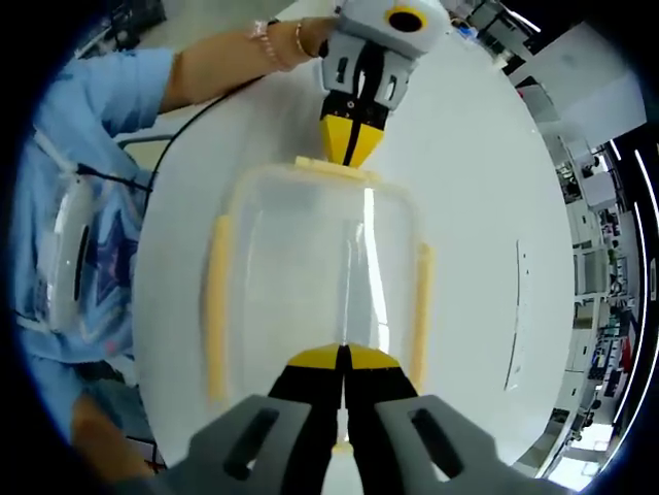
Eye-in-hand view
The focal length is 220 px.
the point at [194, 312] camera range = 0.165 m
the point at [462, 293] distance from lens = 0.257 m
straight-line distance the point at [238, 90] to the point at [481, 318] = 0.475 m
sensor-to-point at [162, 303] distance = 0.155 m
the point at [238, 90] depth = 0.212 m
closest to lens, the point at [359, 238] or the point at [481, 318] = the point at [359, 238]
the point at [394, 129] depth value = 0.270 m
